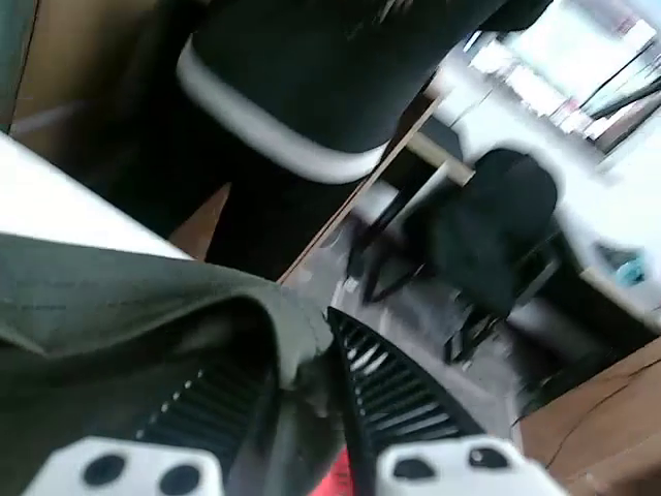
[request] Is the point at (639,152) out past 4 ft from the camera? True or false?
[reply] true
[request] Is the point at (591,365) out past 3 ft from the camera? True or false?
[reply] true
[request] Is the point at (270,29) out past 0.9 ft from the camera? True or false?
[reply] true
[request] Is the point at (520,384) out past 13 ft from the camera? True or false?
[reply] false
[request] Is the point at (446,326) out past 12 ft from the camera? True or false?
[reply] false
[request] Is the point at (595,163) out past 5 ft from the camera? True or false?
[reply] true
[request] Find the distance between the point at (570,446) and the camera. Reply in plain English.
[reply] 5.4 ft, roughly.
[request] Work out how far the point at (591,365) is from the point at (570,446). Reply in plain English.
[reply] About 1.7 ft.
